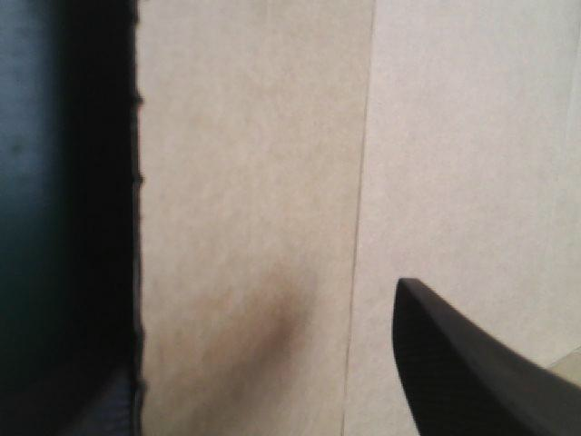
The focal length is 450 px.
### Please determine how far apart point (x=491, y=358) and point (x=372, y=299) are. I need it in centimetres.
Roughly 9 cm.

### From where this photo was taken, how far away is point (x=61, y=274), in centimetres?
Close to 10 cm.

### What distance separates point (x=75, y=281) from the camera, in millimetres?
Somewhere near 99 mm.

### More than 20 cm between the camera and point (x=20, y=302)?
No

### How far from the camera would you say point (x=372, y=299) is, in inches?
It's roughly 6 in from the lens.

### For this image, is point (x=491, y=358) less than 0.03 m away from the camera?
No

